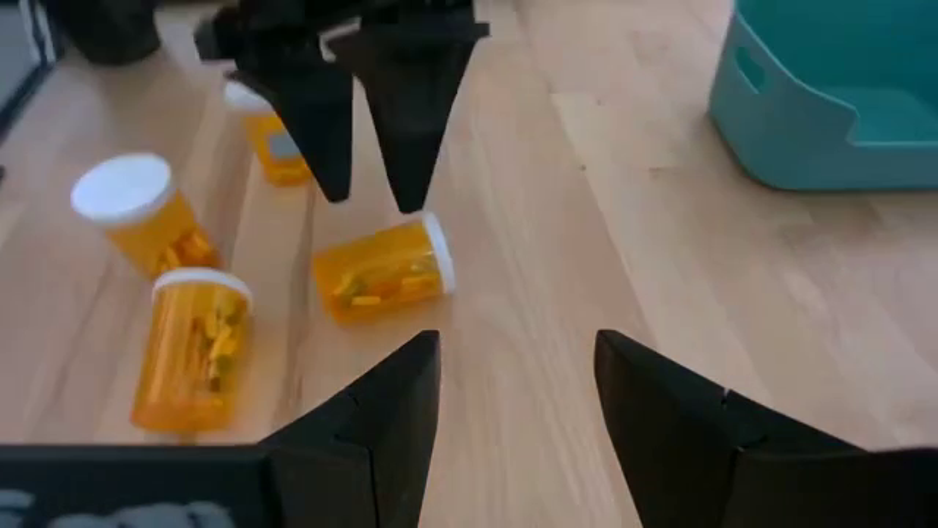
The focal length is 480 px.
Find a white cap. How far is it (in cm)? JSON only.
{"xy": [122, 191], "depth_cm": 22.7}
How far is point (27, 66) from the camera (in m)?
0.406
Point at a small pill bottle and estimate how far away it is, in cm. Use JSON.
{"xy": [383, 272], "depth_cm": 24.6}
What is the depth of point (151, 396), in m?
0.196
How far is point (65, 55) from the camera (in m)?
0.420
